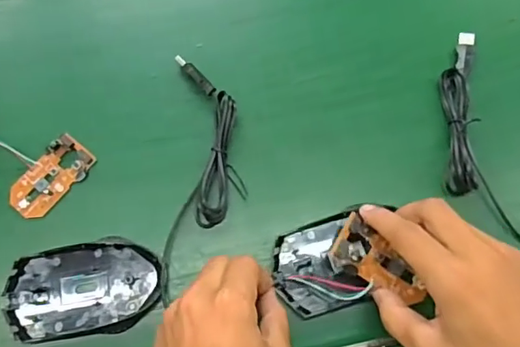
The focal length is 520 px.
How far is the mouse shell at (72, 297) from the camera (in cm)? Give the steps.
Edges: (1, 299), (161, 280)
Real span ≈ 11.7 cm
Span in the image = √((161 - 1)² + (299 - 280)²) = 161 px
Distance = focal length · real span / span in the image = 520 · 11.7 / 161 = 37.8 cm
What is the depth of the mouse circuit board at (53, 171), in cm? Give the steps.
Edges: (82, 144), (19, 213)
Real span ≈ 7.4 cm
Span in the image = √((82 - 19)² + (213 - 144)²) = 93 px
Distance = focal length · real span / span in the image = 520 · 7.4 / 93 = 41.4 cm
